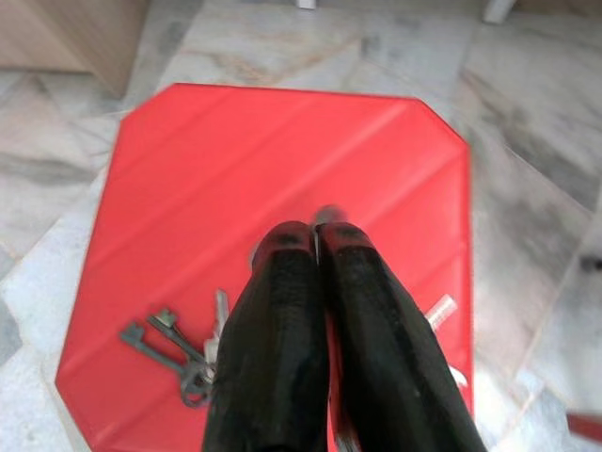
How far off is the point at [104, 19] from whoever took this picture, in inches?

about 28.3 in

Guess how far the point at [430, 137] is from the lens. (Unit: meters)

about 0.257 m

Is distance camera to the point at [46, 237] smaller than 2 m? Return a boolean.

true

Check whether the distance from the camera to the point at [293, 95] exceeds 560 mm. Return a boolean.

false

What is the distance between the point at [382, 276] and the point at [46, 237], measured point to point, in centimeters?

about 83.5 cm

